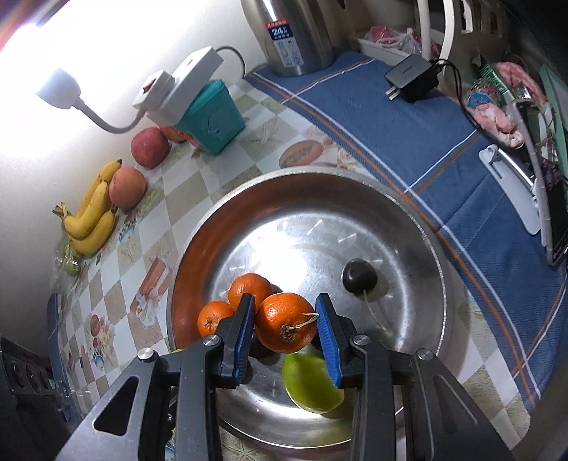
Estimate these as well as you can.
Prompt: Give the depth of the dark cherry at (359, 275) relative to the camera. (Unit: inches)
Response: about 5.7 in

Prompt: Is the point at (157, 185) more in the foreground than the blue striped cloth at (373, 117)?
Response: no

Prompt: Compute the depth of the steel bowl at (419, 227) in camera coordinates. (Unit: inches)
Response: about 5.1 in

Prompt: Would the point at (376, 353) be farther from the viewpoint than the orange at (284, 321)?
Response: no

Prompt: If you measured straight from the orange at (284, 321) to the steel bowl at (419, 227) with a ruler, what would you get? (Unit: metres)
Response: about 0.110 m

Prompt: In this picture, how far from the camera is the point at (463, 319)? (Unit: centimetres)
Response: about 12.2 cm

